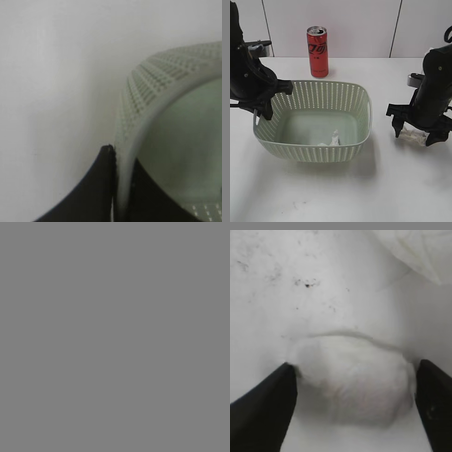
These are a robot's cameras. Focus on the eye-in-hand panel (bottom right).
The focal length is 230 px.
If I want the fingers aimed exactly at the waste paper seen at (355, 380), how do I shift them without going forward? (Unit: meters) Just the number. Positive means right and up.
-0.001, +0.006

